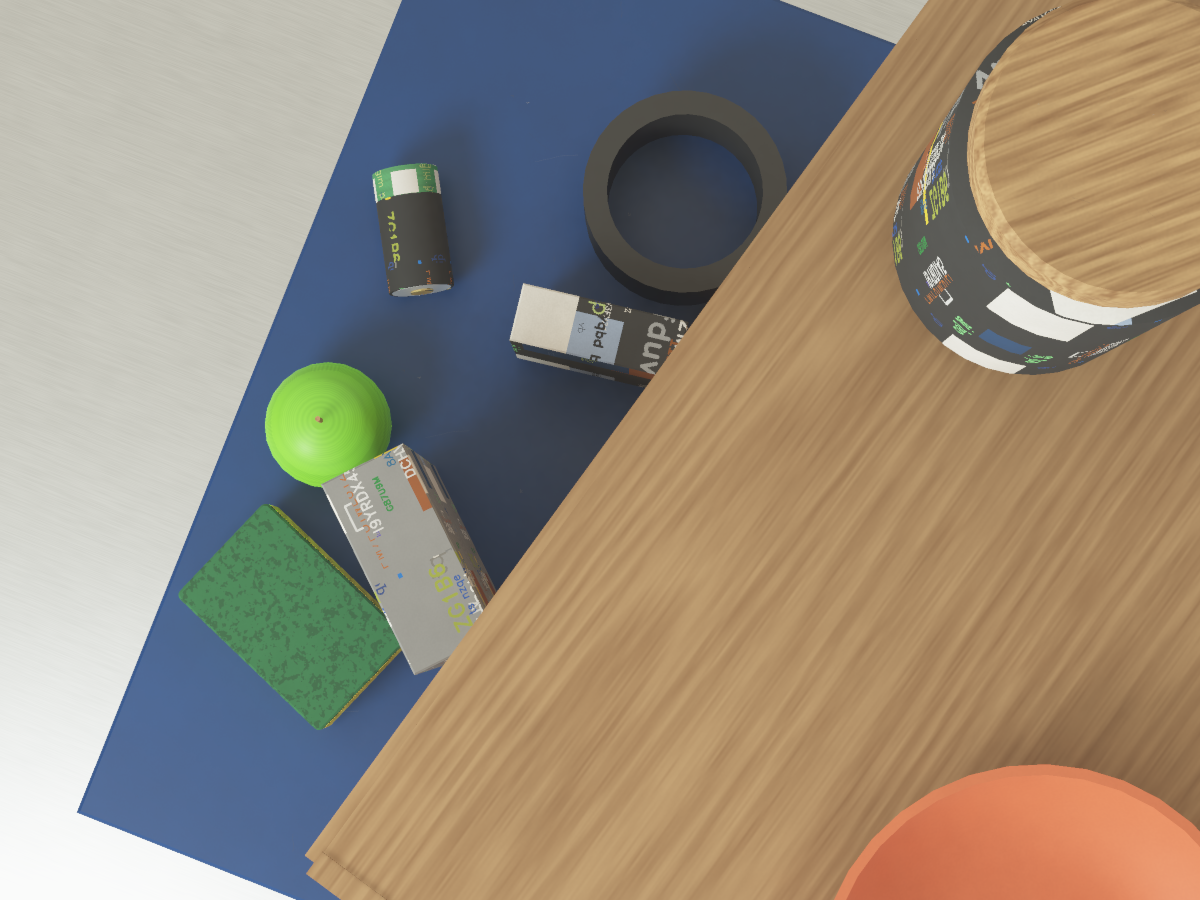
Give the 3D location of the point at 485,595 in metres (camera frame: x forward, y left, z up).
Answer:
(1.005, 0.052, -0.066)

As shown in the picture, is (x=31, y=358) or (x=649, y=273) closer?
(x=649, y=273)

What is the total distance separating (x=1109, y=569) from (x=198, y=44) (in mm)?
1332

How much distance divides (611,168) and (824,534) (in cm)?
46.2

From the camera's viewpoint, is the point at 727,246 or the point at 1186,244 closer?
the point at 1186,244

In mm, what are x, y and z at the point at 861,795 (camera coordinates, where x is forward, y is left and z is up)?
(652, -77, -102)

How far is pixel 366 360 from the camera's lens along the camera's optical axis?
1.12 m

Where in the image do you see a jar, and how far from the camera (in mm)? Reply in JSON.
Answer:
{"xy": [1061, 190], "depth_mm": 519}

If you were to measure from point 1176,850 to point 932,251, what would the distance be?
0.617 feet

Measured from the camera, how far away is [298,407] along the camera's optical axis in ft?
3.50

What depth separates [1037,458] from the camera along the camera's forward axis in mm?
658

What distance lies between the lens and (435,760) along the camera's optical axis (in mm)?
654

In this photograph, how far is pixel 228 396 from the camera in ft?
5.97

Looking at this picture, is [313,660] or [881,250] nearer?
[881,250]

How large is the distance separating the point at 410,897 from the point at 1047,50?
30.6 centimetres

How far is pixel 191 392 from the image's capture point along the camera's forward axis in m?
1.82

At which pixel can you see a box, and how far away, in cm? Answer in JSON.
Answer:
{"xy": [592, 336], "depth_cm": 104.5}

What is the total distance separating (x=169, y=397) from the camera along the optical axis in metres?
1.82

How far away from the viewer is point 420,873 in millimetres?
652
